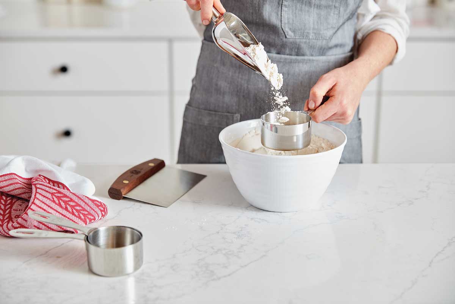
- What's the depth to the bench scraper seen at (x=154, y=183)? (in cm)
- The range from the camera to the bench scraper seen at (x=154, y=183) is 134.1cm.
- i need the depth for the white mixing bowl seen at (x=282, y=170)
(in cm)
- The white mixing bowl seen at (x=282, y=170) is at a depth of 119.5cm.
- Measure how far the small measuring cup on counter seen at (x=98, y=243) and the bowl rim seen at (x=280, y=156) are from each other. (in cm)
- The distance of the small measuring cup on counter seen at (x=98, y=243) from the bowl rim seen at (x=280, y=156) is about 31.0cm.
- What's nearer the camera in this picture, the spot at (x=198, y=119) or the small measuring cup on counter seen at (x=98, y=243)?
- Between the spot at (x=198, y=119) and the small measuring cup on counter seen at (x=98, y=243), the one that comes first in depth is the small measuring cup on counter seen at (x=98, y=243).
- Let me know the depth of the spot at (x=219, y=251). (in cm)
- Along the camera's viewing axis, the spot at (x=219, y=251) is 112.1cm out.
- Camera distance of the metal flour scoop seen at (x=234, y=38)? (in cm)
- The scene depth at the metal flour scoop seen at (x=234, y=38) is 128.2cm.
